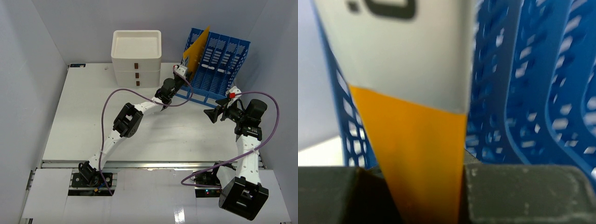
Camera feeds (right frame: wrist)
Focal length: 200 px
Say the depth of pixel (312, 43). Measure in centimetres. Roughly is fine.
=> 28 cm
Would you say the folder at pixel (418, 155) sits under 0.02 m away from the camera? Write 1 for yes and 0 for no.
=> 0
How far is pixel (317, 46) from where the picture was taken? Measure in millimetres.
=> 288 mm
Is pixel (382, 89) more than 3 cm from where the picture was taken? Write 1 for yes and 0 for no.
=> 1
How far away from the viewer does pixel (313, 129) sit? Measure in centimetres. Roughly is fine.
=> 34 cm
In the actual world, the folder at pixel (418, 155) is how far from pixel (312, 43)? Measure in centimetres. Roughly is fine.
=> 31 cm
